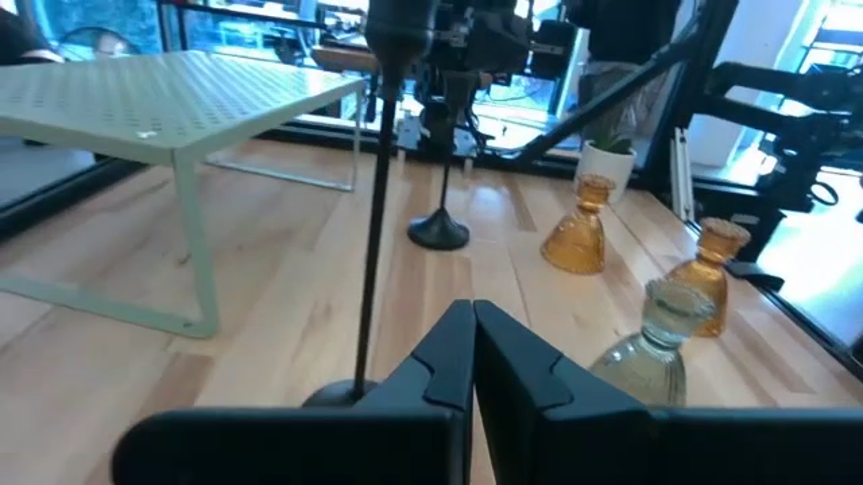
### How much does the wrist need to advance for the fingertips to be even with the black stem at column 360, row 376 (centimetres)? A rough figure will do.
10 centimetres ahead.

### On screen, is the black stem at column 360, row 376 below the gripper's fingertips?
Yes.

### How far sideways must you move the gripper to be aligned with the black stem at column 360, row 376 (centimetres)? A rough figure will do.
Looks like 5 centimetres to the left.

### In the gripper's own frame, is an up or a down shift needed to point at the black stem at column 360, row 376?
It's down.

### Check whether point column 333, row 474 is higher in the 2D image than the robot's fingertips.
No.

